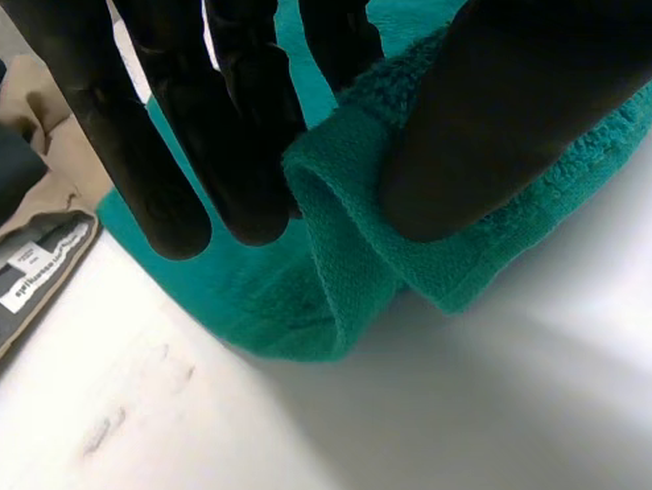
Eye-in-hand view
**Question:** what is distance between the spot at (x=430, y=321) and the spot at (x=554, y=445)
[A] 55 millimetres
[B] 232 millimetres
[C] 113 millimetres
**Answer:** [A]

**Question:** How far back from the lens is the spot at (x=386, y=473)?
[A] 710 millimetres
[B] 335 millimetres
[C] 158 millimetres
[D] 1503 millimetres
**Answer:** [C]

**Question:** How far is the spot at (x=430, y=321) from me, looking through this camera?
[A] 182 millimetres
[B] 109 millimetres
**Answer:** [A]

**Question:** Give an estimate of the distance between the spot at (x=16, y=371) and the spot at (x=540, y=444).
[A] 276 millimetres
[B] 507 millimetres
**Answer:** [A]

